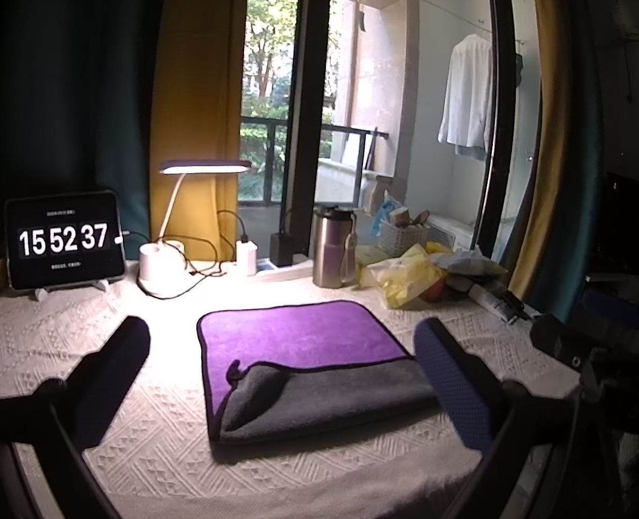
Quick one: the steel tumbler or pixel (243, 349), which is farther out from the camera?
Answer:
steel tumbler
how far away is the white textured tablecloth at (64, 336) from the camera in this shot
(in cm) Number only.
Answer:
35.0
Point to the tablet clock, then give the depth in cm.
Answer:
(64, 241), 45.3 cm
